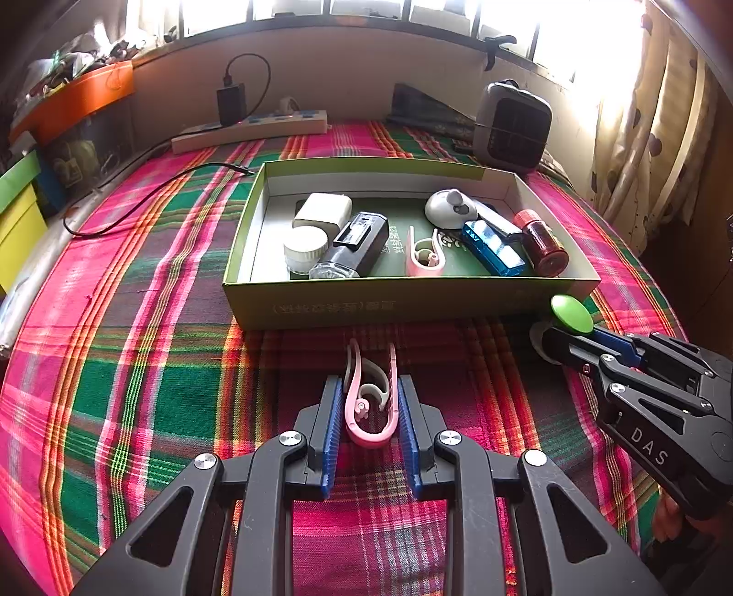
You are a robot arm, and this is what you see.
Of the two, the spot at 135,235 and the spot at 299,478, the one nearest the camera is the spot at 299,478.
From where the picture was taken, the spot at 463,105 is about 41.9 cm away.
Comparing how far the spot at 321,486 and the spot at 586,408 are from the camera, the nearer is the spot at 321,486.
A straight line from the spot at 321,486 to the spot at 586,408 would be 16.1 cm long.
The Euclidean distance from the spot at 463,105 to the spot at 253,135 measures 39.2 cm.
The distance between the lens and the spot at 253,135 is 34.0 cm.
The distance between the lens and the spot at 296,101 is 39.1 cm.
